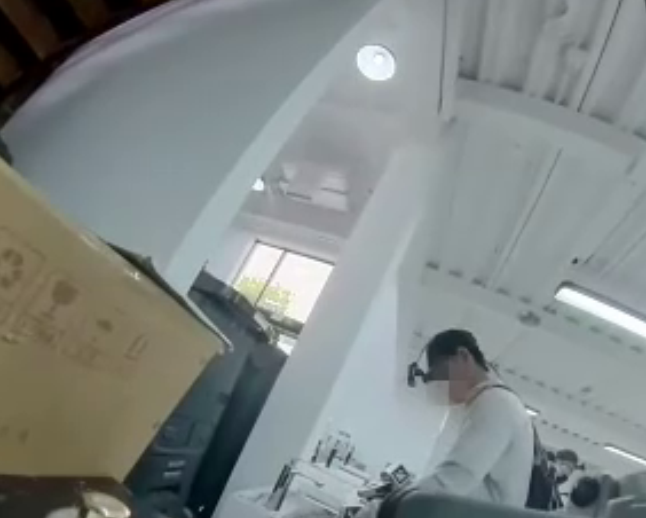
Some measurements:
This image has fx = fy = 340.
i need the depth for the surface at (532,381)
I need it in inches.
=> 144.1 in
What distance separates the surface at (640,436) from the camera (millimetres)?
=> 2938 mm
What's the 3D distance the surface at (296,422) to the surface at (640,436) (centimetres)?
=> 458.2 cm
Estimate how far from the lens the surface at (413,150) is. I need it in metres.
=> 1.989 m
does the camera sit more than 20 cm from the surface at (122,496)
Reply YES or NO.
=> YES
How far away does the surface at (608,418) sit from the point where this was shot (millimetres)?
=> 3224 mm
